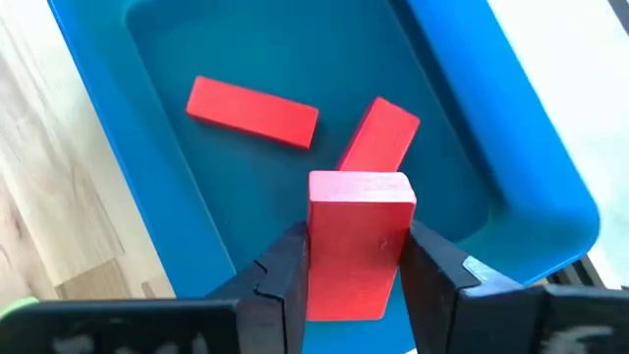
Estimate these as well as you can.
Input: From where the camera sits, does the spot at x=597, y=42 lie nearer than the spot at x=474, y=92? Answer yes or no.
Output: No
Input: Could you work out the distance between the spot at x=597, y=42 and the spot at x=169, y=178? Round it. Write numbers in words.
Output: Thirty-one centimetres
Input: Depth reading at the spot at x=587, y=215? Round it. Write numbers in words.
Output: Fifteen centimetres
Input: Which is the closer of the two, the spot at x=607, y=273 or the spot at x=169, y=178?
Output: The spot at x=169, y=178
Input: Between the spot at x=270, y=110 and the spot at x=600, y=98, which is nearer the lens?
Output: The spot at x=270, y=110
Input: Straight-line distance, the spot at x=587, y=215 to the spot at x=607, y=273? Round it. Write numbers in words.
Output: Eleven centimetres
